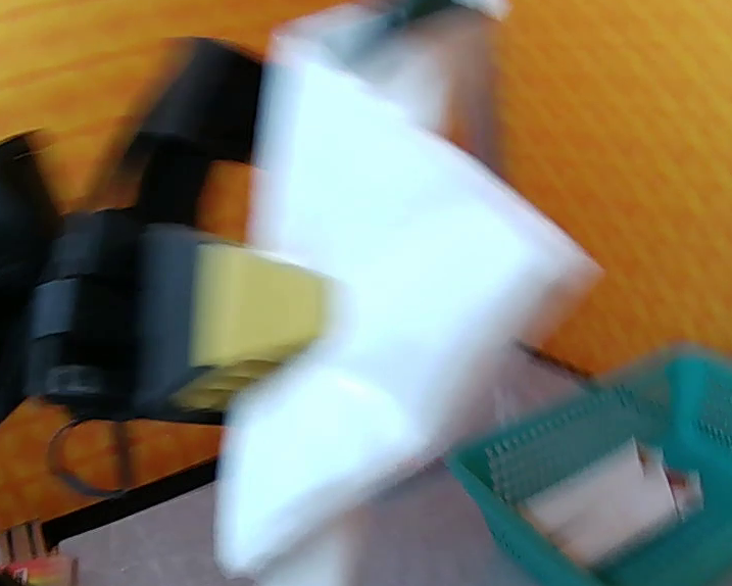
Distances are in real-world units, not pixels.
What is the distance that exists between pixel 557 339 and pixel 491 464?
37.8 centimetres

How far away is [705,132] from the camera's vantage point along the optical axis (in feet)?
2.184

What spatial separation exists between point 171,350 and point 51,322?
0.047 m

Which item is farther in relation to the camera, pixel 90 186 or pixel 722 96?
pixel 90 186

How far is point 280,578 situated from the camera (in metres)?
0.181

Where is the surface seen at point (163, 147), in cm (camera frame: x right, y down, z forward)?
(-7.6, -5.5, 24.9)

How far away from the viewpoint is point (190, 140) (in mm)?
244

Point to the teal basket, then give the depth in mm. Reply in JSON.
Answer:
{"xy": [672, 464], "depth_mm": 699}

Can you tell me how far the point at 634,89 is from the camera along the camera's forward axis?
0.731m

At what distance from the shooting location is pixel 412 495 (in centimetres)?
73.4

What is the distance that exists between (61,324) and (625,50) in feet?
2.347

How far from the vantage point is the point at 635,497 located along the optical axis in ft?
2.057

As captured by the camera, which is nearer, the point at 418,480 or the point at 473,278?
the point at 473,278

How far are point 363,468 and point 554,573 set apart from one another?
425mm

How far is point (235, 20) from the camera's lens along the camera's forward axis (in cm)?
75.7

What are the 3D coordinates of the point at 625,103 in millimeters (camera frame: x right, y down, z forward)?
(306, -224, 748)

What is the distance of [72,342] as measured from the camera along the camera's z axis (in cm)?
21.1

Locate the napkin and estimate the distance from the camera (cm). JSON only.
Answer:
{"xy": [384, 280], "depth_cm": 17.4}

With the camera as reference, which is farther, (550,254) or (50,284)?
(50,284)
